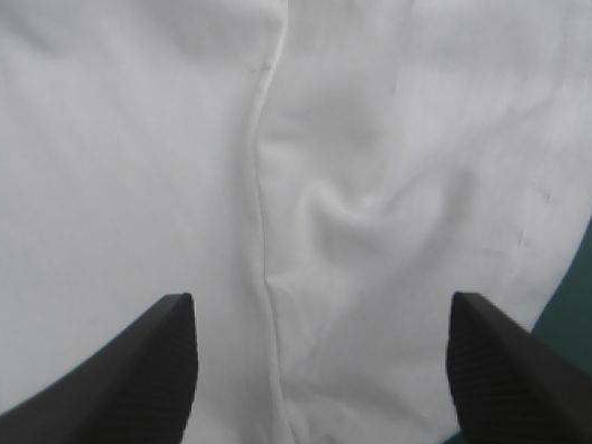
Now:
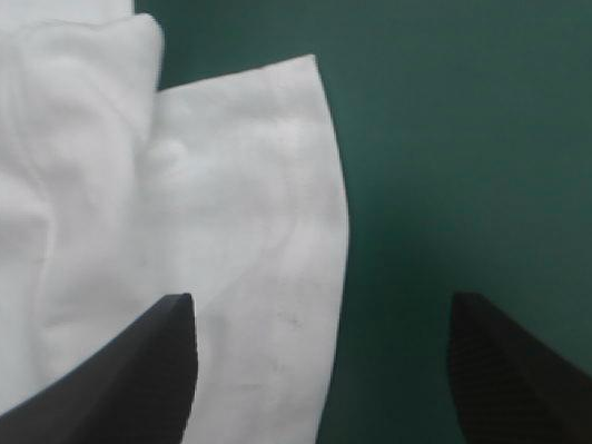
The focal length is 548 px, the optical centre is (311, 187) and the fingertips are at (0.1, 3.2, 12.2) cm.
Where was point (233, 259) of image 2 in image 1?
[473, 112]
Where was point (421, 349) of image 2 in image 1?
out of view
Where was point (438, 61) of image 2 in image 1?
out of view
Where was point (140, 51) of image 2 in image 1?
out of view
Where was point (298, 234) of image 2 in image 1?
[566, 98]
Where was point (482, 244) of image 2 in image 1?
out of view
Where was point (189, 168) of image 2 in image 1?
out of view
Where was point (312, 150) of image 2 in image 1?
out of view
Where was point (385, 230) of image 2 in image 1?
out of view
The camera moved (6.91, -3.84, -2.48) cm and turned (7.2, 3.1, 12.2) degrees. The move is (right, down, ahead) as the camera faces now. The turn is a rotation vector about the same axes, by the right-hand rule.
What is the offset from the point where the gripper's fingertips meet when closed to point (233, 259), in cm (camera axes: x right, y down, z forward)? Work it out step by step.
Match in image 1: (473, 112)
Lens distortion: small
Without the rotation = (473, 112) rotated by (-7.2, -3.1, -12.2) degrees = (428, 153)
Parallax in x = 428 - 233 = 195 px
Pixels from centre = 428 - 311 = 117 px
Depth = (focal length * move right - pixels from centre * move ahead) / parallax = (548 * 6.91 - 117 * (-2.48)) / 195 = (3786.68 - (-290.16)) / 195 = 4076.84 / 195 = 20.9 cm
Right of the camera = (x - centre x) * depth / focal length = (233 - 311) * 20.9 / 548 = -3.0 cm
Down from the camera = (y - centre y) * depth / focal length = (259 - 187) * 20.9 / 548 = 2.7 cm
Offset = (right, down, depth) - fingertips = (-3.0, 2.7, 20.9) - (0.1, 3.2, 12.2) = (-3.1, -0.5, 8.7) cm
Is that point where the fingertips would close? no
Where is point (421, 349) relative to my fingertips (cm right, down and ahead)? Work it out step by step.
Match in image 1: out of view, so can't triangulate
Depth by eye: about 19.4 cm
Right of the camera = (x - centre x) * depth / focal length = (421 - 311) * 19.4 / 548 = 3.9 cm
Down from the camera = (y - centre y) * depth / focal length = (349 - 187) * 19.4 / 548 = 5.7 cm
Offset = (right, down, depth) - fingertips = (3.9, 5.7, 19.4) - (0.1, 3.2, 12.2) = (3.8, 2.5, 7.2) cm
Is that point where the fingertips would close? no
